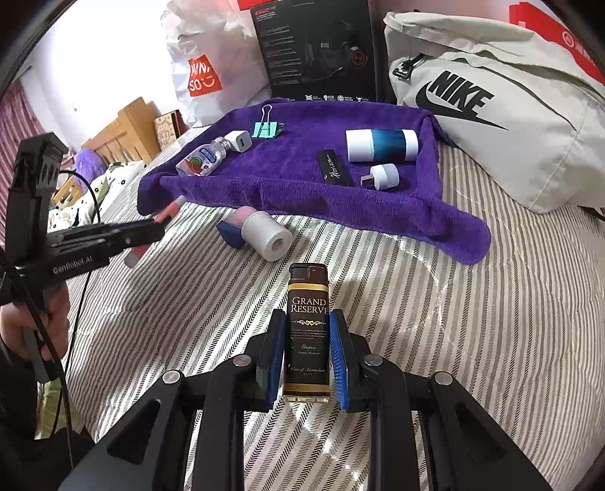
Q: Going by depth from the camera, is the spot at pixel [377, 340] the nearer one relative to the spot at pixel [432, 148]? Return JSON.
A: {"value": true}
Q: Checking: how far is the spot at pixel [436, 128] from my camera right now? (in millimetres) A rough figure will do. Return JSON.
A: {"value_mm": 232}
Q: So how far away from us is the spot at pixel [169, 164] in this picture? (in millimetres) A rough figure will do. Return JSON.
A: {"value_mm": 266}
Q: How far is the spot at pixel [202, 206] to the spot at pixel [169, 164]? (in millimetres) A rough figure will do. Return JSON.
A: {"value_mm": 102}
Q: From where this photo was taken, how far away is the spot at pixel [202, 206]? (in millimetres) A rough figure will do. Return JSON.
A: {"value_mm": 248}
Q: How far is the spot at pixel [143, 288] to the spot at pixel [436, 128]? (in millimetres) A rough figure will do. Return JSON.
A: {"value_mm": 389}
